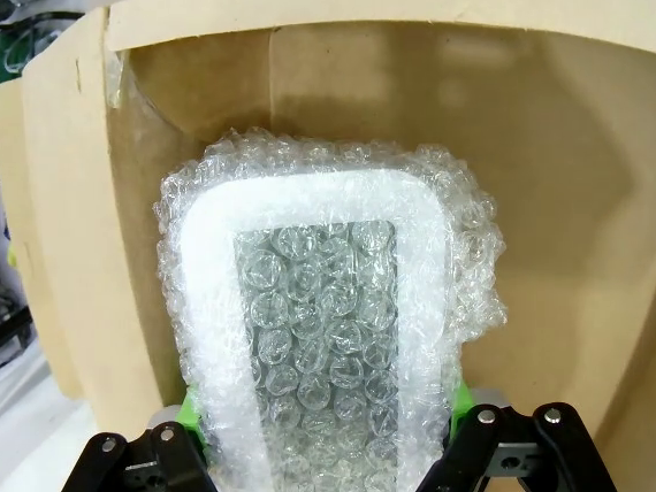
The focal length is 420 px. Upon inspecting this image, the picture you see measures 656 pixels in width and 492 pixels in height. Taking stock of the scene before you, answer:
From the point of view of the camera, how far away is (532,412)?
7.36 inches

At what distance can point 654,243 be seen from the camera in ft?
0.464

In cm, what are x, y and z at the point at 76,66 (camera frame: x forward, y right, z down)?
(8.8, -6.5, -4.7)

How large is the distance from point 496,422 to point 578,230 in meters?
0.096

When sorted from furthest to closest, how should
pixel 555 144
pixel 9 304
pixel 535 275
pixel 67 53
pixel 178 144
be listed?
pixel 9 304, pixel 535 275, pixel 555 144, pixel 178 144, pixel 67 53

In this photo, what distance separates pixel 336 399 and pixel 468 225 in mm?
56

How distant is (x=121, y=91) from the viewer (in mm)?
87

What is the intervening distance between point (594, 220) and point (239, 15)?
15.1 cm

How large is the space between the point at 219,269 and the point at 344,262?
30 millimetres

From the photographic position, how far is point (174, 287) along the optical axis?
0.100 meters

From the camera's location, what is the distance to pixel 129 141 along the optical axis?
96mm

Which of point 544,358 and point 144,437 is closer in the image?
point 144,437

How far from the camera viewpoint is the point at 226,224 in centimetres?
9.4

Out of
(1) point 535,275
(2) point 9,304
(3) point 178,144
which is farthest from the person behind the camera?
(2) point 9,304

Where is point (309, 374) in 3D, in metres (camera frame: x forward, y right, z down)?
(0.104, -0.005, 0.033)

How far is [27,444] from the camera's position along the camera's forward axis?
92.1 cm

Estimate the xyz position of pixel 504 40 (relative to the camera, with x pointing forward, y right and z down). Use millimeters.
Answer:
(132, 65, -75)

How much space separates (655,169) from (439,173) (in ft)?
0.372

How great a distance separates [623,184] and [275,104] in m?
0.146

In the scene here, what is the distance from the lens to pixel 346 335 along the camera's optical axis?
102 millimetres

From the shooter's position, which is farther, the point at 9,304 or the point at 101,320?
the point at 9,304

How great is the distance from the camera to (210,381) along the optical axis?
0.102 meters
